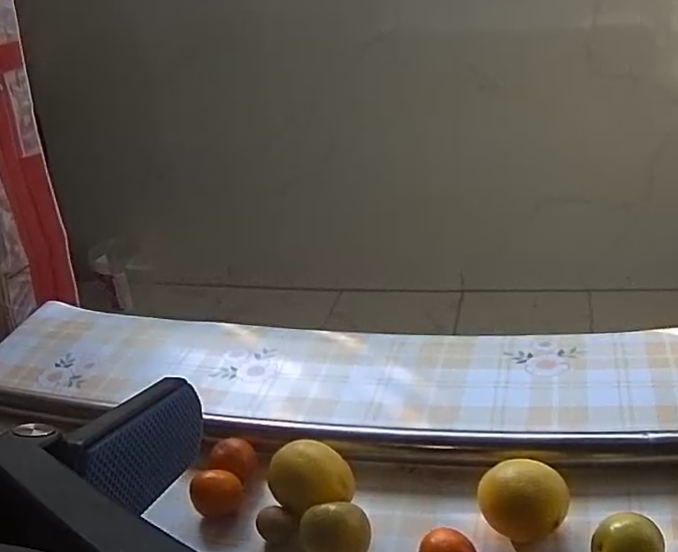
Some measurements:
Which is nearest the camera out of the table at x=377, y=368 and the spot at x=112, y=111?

the table at x=377, y=368

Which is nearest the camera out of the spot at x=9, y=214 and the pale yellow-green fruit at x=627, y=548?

the pale yellow-green fruit at x=627, y=548

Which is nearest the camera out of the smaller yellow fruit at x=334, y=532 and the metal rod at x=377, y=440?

the smaller yellow fruit

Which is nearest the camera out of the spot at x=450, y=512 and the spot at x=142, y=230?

the spot at x=450, y=512

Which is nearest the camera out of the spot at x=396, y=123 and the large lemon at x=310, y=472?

the large lemon at x=310, y=472

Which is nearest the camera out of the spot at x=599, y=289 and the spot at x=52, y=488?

the spot at x=52, y=488

